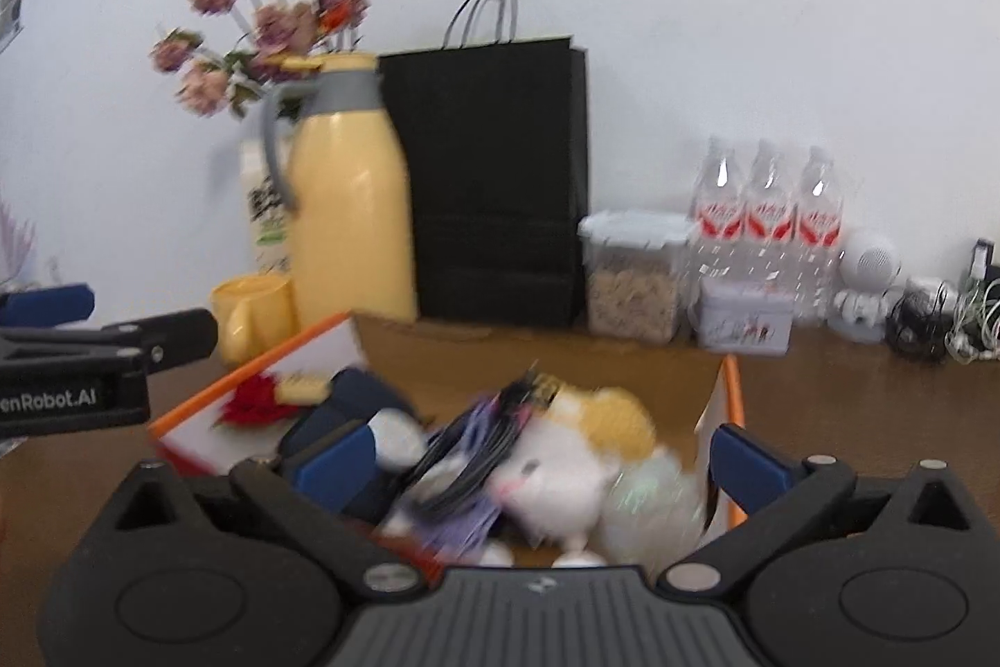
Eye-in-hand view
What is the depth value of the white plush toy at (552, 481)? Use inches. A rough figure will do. Its depth is about 10 inches.
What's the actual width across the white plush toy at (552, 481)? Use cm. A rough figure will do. Roughly 5 centimeters.
